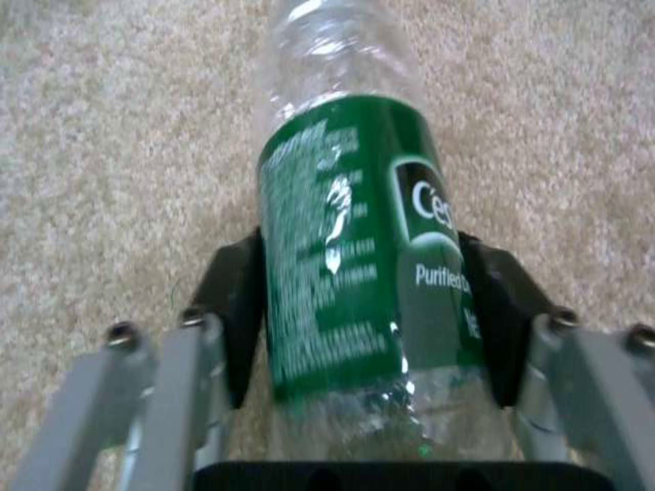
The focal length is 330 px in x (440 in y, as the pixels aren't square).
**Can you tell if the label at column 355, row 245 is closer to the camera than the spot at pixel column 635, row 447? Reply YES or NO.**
NO

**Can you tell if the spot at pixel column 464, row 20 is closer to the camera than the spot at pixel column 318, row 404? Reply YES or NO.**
NO

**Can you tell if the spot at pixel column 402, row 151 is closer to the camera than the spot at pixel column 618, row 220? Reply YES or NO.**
YES

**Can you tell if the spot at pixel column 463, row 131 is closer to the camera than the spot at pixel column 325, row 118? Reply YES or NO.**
NO

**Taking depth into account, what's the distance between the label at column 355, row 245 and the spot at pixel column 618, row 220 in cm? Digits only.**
14

